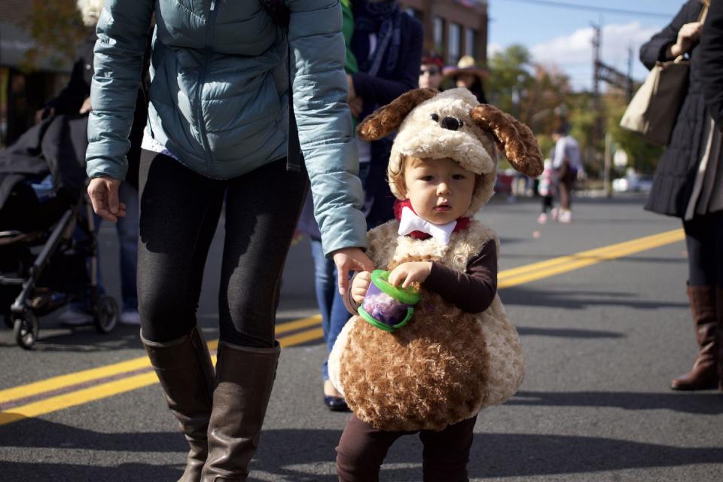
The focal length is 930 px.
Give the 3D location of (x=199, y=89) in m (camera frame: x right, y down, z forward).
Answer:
(-0.45, -0.42, 2.56)

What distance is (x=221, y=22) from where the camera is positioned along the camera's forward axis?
249cm

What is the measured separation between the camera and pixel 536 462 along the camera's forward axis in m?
3.42

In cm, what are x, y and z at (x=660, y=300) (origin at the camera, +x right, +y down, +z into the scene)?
(244, 49, 756)

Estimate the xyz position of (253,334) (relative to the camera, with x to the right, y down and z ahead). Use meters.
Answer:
(-0.31, 0.26, 2.63)

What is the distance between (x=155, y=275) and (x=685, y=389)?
2.98m

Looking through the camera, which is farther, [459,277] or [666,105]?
[666,105]

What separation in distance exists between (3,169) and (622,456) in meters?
3.43

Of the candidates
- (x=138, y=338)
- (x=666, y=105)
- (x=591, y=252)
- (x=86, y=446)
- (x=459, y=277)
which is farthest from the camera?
(x=591, y=252)

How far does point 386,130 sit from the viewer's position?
2.63 m

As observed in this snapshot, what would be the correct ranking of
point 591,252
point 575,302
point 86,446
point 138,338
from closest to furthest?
point 86,446 → point 138,338 → point 575,302 → point 591,252

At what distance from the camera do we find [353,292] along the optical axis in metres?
2.43

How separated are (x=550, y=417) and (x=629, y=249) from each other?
845 centimetres

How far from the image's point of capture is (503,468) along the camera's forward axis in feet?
10.9

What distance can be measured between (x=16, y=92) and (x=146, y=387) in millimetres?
21470

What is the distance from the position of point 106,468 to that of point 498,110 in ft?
5.89

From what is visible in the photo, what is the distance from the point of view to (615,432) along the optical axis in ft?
12.5

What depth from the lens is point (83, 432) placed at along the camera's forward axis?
358 cm

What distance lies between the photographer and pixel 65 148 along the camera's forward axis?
500 centimetres

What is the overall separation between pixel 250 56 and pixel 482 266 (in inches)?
34.2

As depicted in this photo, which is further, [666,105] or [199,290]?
[666,105]

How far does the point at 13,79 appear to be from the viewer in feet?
77.6
